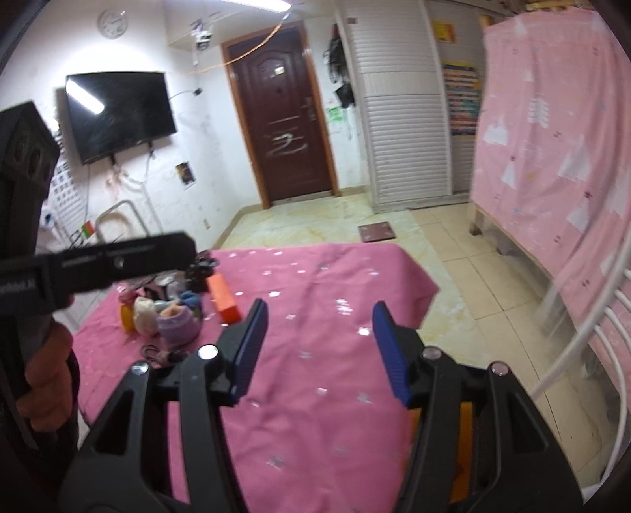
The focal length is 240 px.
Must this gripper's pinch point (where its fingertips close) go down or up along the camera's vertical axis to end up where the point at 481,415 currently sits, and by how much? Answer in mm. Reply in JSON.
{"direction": "down", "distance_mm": 17}

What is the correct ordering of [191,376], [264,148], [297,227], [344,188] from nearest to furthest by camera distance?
[191,376]
[297,227]
[264,148]
[344,188]

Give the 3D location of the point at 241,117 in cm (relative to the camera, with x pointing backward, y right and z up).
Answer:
(-220.8, -83.1, 138.8)

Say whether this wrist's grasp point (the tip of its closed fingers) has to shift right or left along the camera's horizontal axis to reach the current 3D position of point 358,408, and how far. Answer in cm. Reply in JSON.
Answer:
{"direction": "right", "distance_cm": 3.1}

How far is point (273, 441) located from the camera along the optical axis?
14.8 centimetres

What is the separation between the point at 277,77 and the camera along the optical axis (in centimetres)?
205.4

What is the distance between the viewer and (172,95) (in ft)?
4.776

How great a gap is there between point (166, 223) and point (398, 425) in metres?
1.771

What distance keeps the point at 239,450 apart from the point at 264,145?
106.38 inches

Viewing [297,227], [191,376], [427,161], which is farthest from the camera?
[297,227]

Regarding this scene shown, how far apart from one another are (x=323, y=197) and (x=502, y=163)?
1959 mm

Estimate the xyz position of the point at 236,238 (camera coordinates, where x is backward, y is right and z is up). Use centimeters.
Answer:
(-230.6, -81.9, 10.8)

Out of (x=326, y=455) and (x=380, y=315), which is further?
(x=326, y=455)

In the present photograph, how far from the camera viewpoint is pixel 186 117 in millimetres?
1710

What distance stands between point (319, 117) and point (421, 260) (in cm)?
174.0

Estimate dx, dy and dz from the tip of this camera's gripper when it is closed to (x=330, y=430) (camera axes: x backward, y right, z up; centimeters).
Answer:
(-2.3, 0.7, -10.6)

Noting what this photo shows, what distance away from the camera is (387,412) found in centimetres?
15.7

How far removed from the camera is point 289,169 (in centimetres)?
258.7

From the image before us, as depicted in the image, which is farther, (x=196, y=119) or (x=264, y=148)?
(x=264, y=148)

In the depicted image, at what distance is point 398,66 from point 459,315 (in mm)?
1802

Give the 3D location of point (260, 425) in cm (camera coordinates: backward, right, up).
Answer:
(-16.0, -5.0, -14.9)

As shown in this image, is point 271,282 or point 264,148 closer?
point 271,282

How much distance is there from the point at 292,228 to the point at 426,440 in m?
2.196

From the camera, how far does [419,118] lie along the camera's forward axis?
5.418ft

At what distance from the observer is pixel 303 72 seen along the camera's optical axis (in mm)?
2014

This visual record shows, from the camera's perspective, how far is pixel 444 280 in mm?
1271

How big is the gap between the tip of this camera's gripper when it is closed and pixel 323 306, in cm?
15.0
